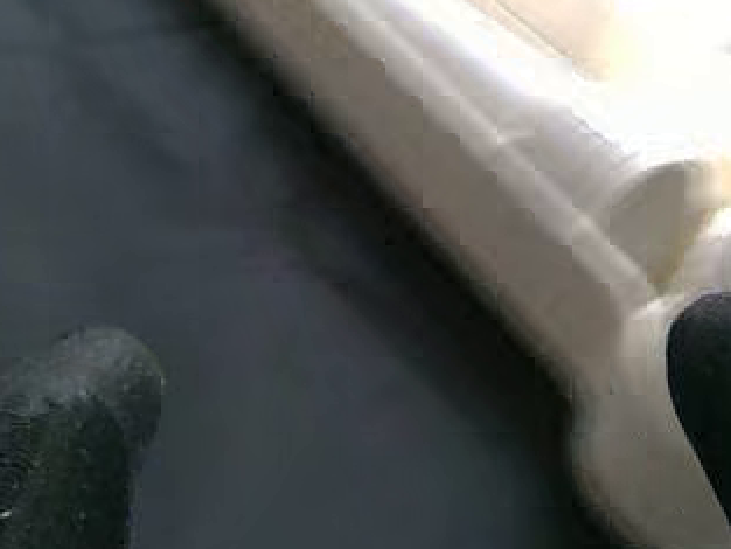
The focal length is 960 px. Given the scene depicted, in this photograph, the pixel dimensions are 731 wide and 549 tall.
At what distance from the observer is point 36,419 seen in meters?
0.077

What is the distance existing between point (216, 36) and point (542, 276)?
164 millimetres

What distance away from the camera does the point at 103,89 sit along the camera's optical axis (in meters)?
0.300

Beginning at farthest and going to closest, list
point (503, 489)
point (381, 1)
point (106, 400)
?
point (381, 1) → point (503, 489) → point (106, 400)

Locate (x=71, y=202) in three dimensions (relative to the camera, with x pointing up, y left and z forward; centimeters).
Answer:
(2.0, 7.9, 25.5)

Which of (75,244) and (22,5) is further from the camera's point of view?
(22,5)

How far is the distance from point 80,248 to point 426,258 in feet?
0.322

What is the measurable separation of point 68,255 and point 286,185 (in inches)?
2.83

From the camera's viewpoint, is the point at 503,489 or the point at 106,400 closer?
the point at 106,400

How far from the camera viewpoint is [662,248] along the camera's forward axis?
0.233 meters

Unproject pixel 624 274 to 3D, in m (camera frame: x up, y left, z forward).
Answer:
(0.000, -0.063, 0.232)

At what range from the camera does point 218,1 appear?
357 millimetres

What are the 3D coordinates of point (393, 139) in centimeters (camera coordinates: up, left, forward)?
(4.1, -0.9, 28.8)

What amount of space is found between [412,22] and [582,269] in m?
0.097

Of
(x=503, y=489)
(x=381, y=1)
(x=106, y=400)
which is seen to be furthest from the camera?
(x=381, y=1)

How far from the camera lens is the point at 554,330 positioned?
249 mm

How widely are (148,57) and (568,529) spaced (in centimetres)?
20.6

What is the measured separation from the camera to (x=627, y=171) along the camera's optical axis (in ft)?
0.745

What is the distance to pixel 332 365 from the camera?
0.767 ft

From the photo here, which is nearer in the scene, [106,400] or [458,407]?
[106,400]

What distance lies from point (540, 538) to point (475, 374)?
4.7 cm

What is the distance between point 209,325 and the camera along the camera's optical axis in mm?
233

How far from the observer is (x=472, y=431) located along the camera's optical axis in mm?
232
